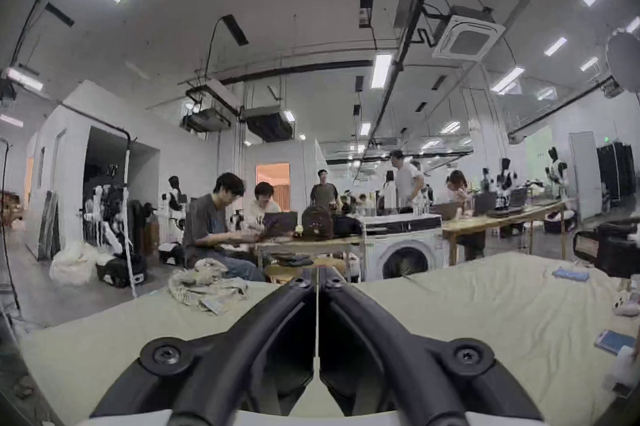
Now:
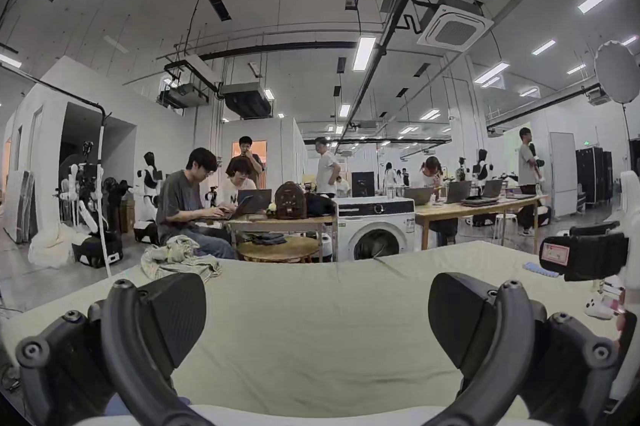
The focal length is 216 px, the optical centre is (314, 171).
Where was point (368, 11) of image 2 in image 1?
[382, 28]
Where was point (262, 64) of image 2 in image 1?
[281, 87]
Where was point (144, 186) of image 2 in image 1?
[169, 208]
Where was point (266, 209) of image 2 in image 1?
[293, 231]
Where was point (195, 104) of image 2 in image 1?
[217, 129]
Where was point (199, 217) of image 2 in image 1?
[226, 240]
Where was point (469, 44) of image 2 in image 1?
[483, 52]
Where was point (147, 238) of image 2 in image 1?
[171, 260]
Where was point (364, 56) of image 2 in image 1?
[381, 73]
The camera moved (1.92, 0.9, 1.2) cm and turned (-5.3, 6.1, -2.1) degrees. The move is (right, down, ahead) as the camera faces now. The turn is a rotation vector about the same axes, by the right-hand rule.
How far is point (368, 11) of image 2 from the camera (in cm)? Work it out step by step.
In image 1: (382, 28)
Lens distortion: too large to triangulate
Estimated depth ≈ 441.2 cm
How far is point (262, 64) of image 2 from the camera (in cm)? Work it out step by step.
In image 1: (281, 87)
Lens distortion: too large to triangulate
Estimated depth ≈ 682.4 cm
